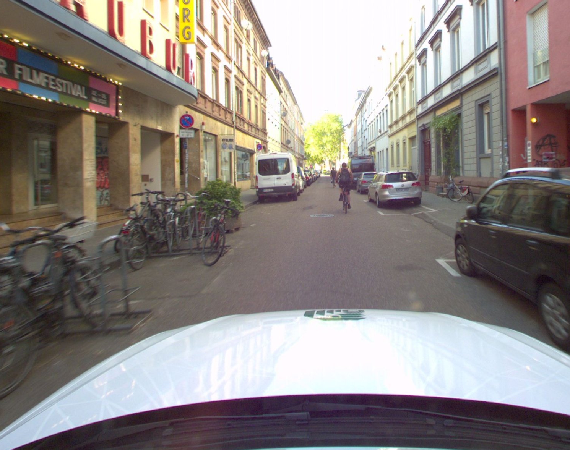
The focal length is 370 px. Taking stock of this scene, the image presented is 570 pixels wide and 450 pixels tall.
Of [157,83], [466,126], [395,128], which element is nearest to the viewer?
[157,83]

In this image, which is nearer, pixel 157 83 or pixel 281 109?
pixel 157 83

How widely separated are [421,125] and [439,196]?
6242mm

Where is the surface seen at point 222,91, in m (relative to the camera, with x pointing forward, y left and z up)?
(21.68, 3.64, 7.85)

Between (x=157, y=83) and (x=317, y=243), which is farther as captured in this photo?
(x=157, y=83)

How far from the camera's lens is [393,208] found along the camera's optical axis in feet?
47.8

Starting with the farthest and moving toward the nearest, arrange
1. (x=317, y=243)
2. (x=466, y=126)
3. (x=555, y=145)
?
(x=466, y=126)
(x=555, y=145)
(x=317, y=243)

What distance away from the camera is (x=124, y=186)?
11.8m

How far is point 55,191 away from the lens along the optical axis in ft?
39.8

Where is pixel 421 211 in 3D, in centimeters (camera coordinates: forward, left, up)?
(1262, -482, 45)

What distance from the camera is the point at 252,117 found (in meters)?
30.0

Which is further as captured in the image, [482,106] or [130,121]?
[482,106]

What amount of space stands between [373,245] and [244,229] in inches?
156

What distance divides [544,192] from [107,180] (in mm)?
13618

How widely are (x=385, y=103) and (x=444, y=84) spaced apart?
18513mm

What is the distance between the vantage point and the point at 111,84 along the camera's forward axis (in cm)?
1059

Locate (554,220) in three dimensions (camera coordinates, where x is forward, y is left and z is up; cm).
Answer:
(303, -237, 2)

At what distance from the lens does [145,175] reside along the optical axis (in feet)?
49.1

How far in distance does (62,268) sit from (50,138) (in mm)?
9332

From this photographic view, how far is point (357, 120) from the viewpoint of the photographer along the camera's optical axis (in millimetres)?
65381

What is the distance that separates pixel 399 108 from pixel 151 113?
20.7 m

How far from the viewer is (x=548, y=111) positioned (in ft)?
30.5

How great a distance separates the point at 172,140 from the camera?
14.9m
